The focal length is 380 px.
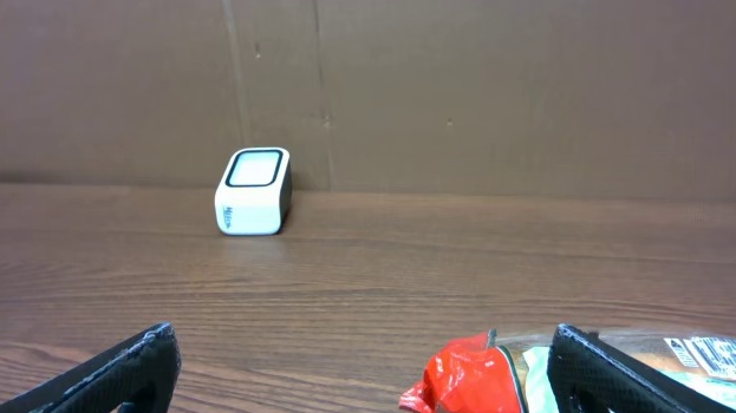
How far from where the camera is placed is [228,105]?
24.86 inches

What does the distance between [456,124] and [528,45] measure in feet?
0.462

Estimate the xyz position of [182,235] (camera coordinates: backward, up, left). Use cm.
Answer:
(-53.6, -4.1, 26.2)

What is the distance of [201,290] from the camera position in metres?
0.420

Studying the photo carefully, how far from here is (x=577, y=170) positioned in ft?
1.901

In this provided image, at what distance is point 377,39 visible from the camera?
21.61 inches

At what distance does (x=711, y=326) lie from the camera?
1.139 feet

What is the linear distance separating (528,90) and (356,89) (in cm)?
24.9

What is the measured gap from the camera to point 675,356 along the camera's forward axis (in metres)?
0.263

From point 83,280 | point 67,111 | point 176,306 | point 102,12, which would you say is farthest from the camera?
point 67,111

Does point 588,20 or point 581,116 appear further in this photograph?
point 581,116

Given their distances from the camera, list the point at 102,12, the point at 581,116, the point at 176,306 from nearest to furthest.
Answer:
the point at 176,306 → the point at 581,116 → the point at 102,12

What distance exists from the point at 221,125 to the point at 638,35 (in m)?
0.625

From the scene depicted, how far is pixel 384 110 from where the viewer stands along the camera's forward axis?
23.29 inches

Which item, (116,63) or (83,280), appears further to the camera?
(116,63)

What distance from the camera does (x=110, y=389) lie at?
0.070 m

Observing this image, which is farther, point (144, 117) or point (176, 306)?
point (144, 117)

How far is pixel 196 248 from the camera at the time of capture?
0.504 meters

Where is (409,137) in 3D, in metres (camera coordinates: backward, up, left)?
(-0.602, 0.108, -0.065)

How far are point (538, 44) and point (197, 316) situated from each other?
53.7 centimetres

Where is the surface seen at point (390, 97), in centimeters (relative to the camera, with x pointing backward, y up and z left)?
(-58.1, 16.6, -3.4)

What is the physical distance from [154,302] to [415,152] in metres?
0.414

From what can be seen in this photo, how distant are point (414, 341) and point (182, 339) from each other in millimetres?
216
